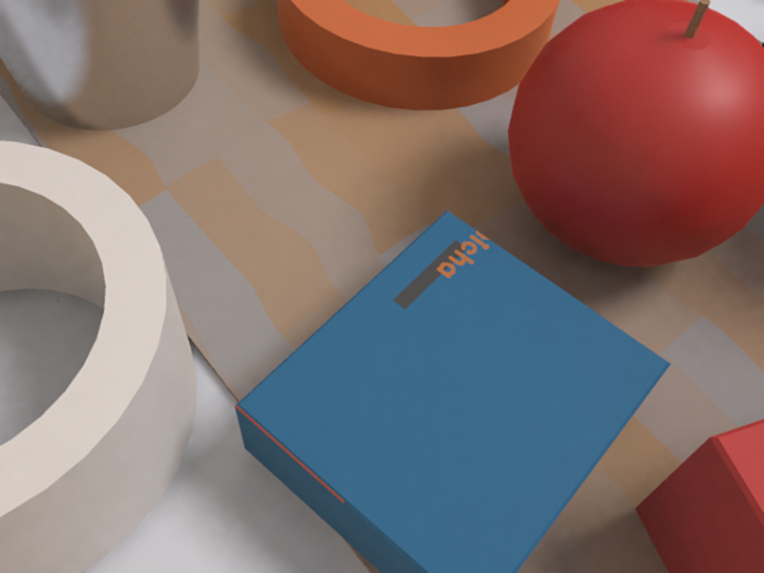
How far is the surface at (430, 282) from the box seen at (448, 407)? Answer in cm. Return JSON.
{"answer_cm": 3.6}
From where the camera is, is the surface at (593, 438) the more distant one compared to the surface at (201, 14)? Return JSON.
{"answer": false}
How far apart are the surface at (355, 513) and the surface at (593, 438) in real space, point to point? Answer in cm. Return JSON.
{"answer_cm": 5.8}
